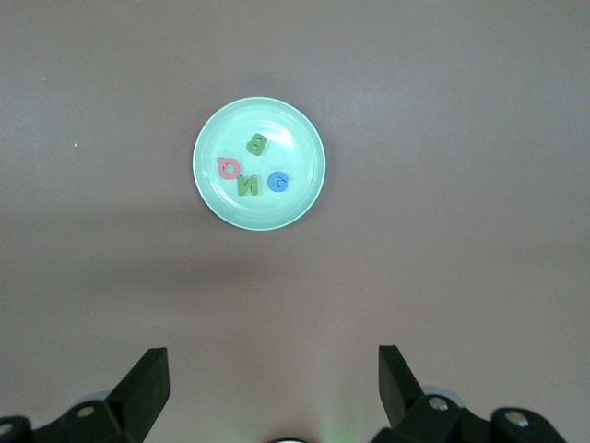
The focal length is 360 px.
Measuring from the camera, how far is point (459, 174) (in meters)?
0.57

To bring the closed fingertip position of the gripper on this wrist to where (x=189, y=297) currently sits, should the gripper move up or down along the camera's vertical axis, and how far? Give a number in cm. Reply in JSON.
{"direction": "down", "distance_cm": 6.5}

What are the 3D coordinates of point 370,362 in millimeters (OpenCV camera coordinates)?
(130, 249, 636)

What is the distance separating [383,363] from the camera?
0.14m

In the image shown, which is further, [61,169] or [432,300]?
[432,300]

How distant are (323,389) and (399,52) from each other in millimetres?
580

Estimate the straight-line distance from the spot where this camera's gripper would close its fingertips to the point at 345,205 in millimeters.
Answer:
431

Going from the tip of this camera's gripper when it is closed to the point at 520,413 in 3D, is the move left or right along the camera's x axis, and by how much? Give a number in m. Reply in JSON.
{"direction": "right", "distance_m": 0.071}

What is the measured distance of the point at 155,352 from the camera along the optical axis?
0.14 metres

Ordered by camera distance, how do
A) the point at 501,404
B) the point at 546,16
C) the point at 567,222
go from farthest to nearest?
the point at 501,404
the point at 567,222
the point at 546,16

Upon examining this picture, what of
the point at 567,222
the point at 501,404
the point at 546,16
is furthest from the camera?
the point at 501,404

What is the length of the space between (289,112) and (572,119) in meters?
0.45

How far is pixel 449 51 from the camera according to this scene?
537 millimetres

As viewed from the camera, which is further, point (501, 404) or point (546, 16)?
point (501, 404)

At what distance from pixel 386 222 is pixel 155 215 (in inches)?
14.70

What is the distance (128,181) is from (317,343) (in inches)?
16.25

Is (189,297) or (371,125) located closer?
(371,125)

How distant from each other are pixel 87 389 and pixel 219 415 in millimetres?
237

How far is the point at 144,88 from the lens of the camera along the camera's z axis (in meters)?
0.53

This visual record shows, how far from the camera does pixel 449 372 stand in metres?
0.65

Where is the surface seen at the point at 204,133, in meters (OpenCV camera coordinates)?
(-0.136, -0.131, 0.521)

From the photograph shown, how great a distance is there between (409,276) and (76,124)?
1.905 ft

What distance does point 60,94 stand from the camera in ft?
1.72

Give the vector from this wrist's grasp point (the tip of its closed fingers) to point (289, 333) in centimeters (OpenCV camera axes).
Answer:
(-0.3, 13.2, 45.4)

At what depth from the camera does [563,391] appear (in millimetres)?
664

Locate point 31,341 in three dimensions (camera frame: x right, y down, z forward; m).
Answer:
(-0.451, 0.200, 0.600)

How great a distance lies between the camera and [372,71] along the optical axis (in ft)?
1.77
